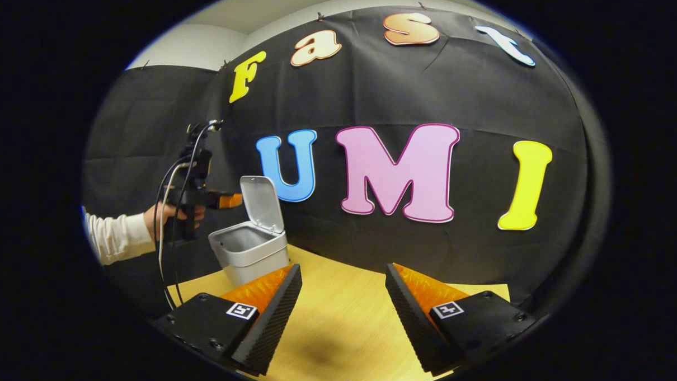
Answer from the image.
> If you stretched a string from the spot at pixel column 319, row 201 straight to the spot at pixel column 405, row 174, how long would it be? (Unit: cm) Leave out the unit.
33.6
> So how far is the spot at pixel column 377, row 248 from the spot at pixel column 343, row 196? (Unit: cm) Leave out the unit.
24.6
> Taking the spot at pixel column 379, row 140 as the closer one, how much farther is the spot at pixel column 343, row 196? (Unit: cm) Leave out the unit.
11.8
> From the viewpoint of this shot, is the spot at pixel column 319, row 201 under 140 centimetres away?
Yes.
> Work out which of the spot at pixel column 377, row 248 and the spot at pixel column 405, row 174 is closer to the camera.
spot at pixel column 405, row 174
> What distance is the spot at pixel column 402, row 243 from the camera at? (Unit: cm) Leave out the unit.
53.9
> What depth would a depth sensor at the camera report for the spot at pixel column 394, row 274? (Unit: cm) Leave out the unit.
11.9
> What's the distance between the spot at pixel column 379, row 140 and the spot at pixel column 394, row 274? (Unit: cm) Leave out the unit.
44.3
